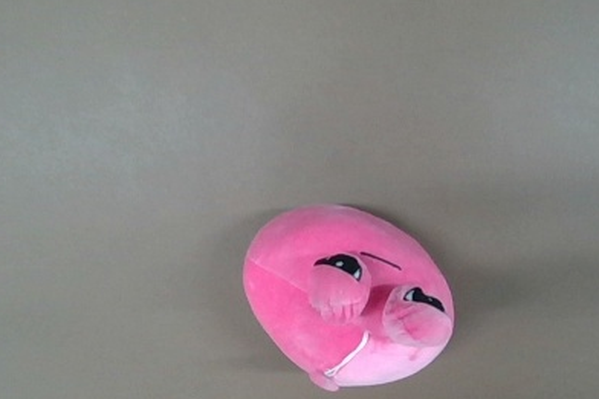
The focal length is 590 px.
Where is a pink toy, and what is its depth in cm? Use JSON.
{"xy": [346, 291], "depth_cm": 40.1}
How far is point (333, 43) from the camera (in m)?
0.568
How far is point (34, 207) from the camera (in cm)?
58.1
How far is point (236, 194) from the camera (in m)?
0.583
